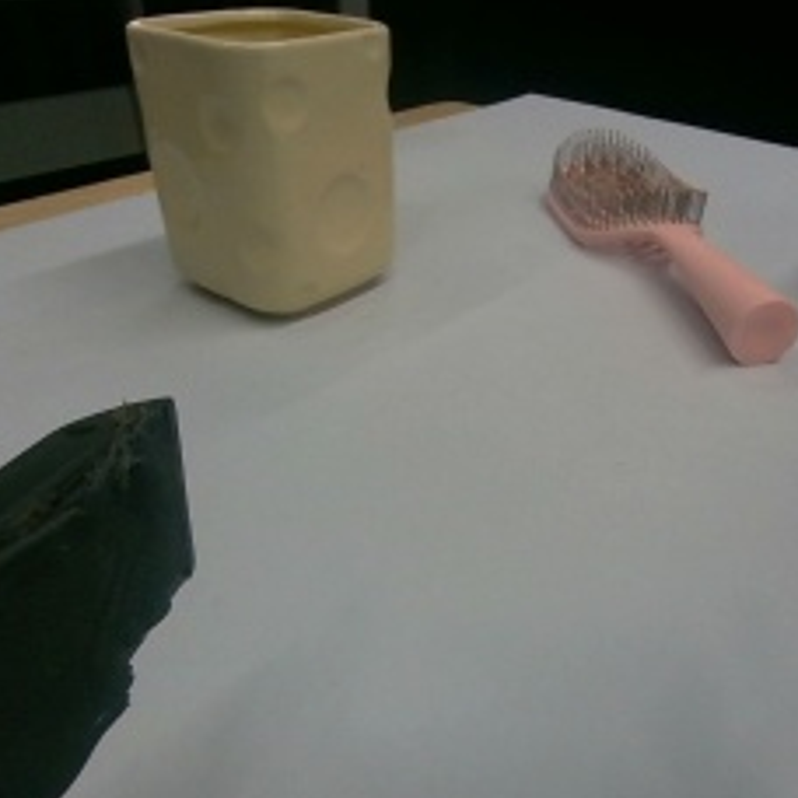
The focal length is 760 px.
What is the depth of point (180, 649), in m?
0.19
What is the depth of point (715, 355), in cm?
32.0
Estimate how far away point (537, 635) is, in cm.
19.5
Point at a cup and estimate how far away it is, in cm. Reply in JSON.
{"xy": [264, 152], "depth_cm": 28.1}
